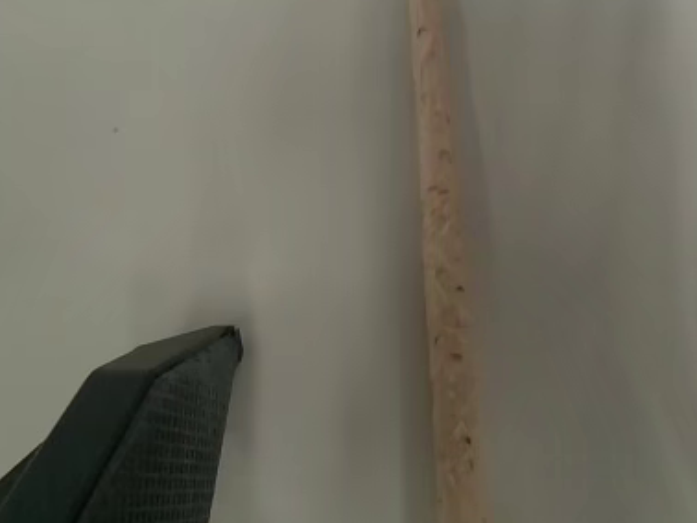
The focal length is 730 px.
Does the spot at x=222, y=58 fall at a range of less than 5 centimeters from the camera? Write 1 for yes and 0 for no. -> 0
Does the spot at x=253, y=144 fall at a range of less than 6 centimeters from the camera? Write 1 for yes and 0 for no. -> 0
Does the spot at x=393, y=183 fall at a range of less than 6 centimeters from the camera? Write 1 for yes and 0 for no. -> 0
Does the spot at x=393, y=56 fall at a range of less than 6 centimeters from the camera? Write 1 for yes and 0 for no. -> 0
Does the stick seen at x=443, y=409 fall at a range of less than 7 centimeters from the camera? Write 1 for yes and 0 for no. -> 0
Does the spot at x=583, y=67 fall at a range of less than 20 centimeters from the camera? Write 1 for yes and 0 for no. -> 1
which one is more distant the spot at x=672, y=63 or the spot at x=59, y=455 -> The spot at x=672, y=63 is the farther one.
